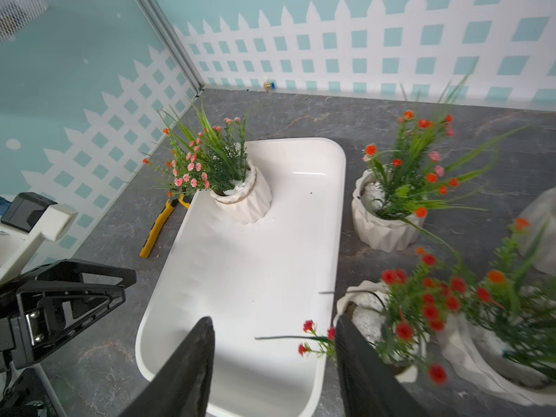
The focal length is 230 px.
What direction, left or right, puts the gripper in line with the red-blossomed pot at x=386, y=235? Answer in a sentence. From the hand's current position, the red-blossomed pot at x=386, y=235 is to the right.
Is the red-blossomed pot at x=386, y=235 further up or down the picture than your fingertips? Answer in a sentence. In the picture, the red-blossomed pot at x=386, y=235 appears further up.
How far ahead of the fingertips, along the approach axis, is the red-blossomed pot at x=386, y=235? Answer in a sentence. Counting only the direction the gripper points, the red-blossomed pot at x=386, y=235 is ahead of the jaw tips by 18.0 cm.
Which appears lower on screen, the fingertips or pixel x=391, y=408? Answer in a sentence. Pixel x=391, y=408 is lower in the shot.
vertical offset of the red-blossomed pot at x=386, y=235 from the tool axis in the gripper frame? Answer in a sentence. The gripper's vertical error to the red-blossomed pot at x=386, y=235, expressed in its own frame, is 7.4 cm down.
